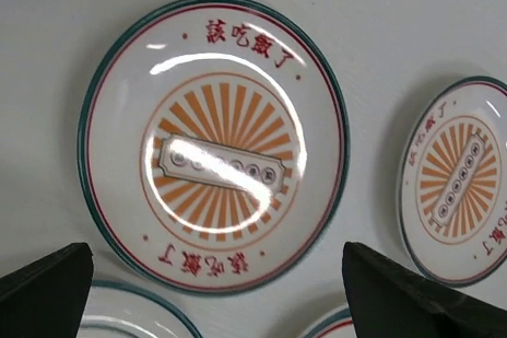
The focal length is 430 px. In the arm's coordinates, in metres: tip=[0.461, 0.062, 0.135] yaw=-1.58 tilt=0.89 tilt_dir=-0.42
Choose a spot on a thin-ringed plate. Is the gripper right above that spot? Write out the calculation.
Thin-ringed plate: pixel (213, 139)
Going straight down, the gripper lands at: (136, 216)
Error right in the image ≈ 0.050 m
Error up in the image ≈ 0.045 m
Image right, in the arm's axes = (cos(yaw), sin(yaw)) = (cos(-1.58), sin(-1.58)) = (-0.009, -1.000)
Image up, in the arm's axes = (-sin(yaw), cos(yaw)) = (1.000, -0.009)
Move = error right × image right + error up × image up = 0.050 × (-0.009, -1.000) + 0.045 × (1.000, -0.009) = (0.045, -0.050) m
Goal = tip + move = (0.461, 0.062) + (0.045, -0.050) = (0.506, 0.012) m
Distance to move = √(0.045² + (-0.050)²) = 0.067 m
Lined up (within 0.02 m)? 0.067 ≥ 0.02, so no
